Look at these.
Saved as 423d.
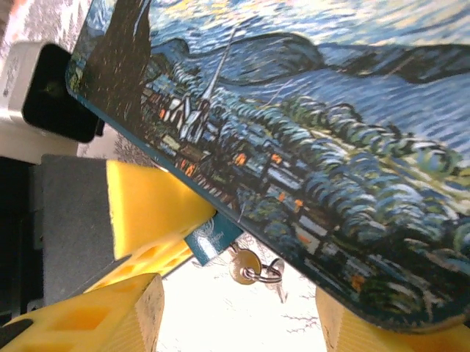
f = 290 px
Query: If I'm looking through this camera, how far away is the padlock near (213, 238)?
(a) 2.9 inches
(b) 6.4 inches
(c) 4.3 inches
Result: c
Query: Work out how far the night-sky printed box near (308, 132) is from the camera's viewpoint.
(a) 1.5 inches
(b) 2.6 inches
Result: b
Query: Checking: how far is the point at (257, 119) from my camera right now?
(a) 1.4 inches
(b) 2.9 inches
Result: b
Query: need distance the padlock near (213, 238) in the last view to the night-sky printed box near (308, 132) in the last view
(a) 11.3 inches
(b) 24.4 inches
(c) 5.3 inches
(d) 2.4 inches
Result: d
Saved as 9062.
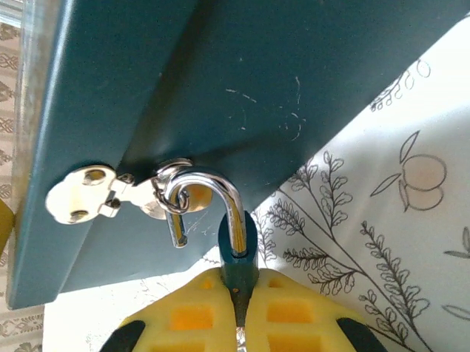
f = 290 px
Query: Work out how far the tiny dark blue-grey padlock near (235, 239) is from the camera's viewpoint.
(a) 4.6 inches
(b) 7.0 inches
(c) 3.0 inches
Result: c
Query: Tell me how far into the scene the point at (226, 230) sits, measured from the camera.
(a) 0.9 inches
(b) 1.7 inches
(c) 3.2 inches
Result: c
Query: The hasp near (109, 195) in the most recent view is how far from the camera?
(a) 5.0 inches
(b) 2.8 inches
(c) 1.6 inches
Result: b
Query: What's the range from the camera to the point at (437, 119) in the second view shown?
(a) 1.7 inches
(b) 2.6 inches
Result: b
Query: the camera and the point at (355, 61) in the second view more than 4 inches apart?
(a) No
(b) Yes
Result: a
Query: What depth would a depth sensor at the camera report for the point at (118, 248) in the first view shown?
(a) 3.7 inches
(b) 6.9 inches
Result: a
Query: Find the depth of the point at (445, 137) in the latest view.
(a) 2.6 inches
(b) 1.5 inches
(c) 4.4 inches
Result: a
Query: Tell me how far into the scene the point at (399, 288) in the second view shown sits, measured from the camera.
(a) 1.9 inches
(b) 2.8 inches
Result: b
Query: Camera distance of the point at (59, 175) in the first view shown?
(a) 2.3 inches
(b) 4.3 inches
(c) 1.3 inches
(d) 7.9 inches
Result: b
